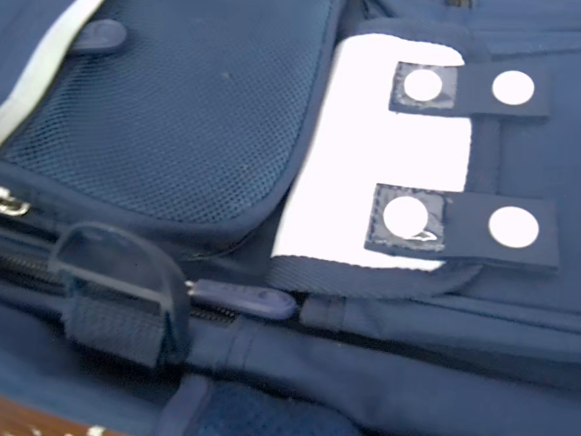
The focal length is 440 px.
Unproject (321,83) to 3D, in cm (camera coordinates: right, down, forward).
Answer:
(1.2, -4.7, 17.1)

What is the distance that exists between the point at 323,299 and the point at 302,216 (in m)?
0.027

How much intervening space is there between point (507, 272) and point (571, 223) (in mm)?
29

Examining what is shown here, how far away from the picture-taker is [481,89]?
17.3 centimetres

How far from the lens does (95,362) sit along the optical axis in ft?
0.404

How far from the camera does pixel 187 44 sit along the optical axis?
0.548ft

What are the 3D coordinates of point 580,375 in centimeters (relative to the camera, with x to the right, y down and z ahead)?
(8.4, 4.3, 13.0)

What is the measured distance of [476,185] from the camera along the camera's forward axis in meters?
0.155

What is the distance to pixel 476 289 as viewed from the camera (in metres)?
0.139

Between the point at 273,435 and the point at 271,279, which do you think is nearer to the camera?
the point at 273,435

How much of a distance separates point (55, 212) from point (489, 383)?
0.137 meters

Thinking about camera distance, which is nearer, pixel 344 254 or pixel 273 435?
pixel 273 435

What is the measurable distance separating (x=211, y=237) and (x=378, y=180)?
61 mm

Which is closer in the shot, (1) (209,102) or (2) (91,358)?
(2) (91,358)

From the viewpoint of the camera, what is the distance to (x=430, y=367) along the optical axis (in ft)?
0.427

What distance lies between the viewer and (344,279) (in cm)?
13.9

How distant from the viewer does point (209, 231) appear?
139mm

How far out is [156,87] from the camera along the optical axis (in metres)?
0.155

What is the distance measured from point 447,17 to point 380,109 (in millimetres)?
63

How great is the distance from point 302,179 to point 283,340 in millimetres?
54

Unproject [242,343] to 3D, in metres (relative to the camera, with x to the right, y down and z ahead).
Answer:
(-0.014, 0.034, 0.127)
